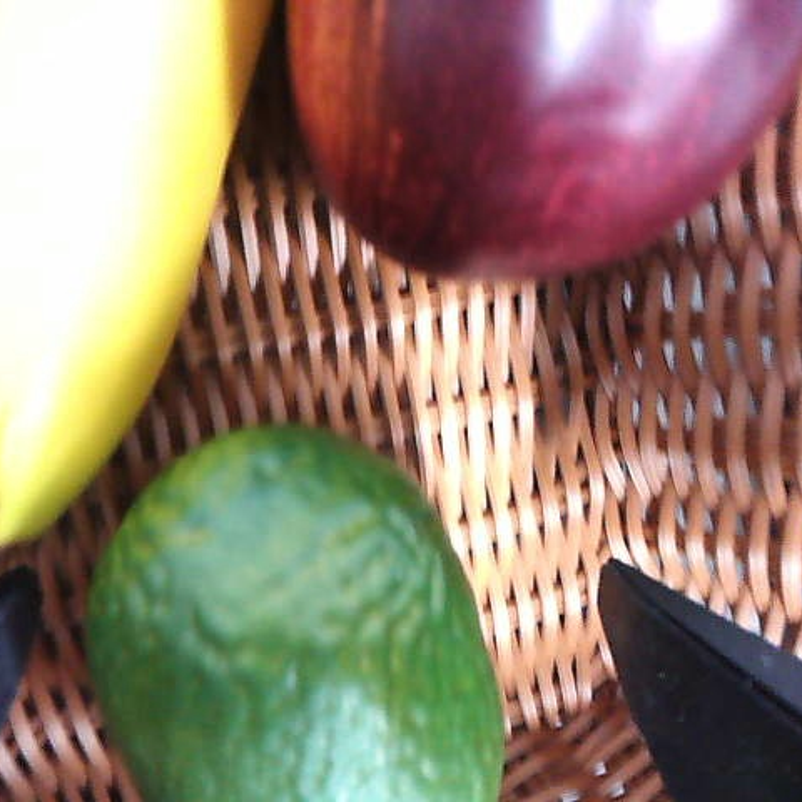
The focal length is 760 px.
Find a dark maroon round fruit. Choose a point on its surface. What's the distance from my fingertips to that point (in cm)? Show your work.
Where the fingertips would meet: pixel (327, 583), depth ≈ 12.3 cm
Dark maroon round fruit: pixel (493, 137), depth ≈ 8.2 cm
Forward = object depth - fingertip depth = 8.2 - 12.3 = -4.1 cm
Right of the fingertips ≈ 1.7 cm
Down from the fingertips ≈ -5.8 cm
Distance = sqrt(forward^2 + right^2 + down^2) = sqrt((-4.1)^2 + 1.7^2 + (-5.8)^2) = 7.3 cm
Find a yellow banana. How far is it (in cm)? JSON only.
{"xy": [59, 141], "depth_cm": 9.1}
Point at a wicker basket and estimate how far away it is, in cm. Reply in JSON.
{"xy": [640, 410], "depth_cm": 14.3}
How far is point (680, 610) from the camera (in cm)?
10.1
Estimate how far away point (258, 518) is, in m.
0.095
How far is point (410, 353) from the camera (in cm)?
14.4
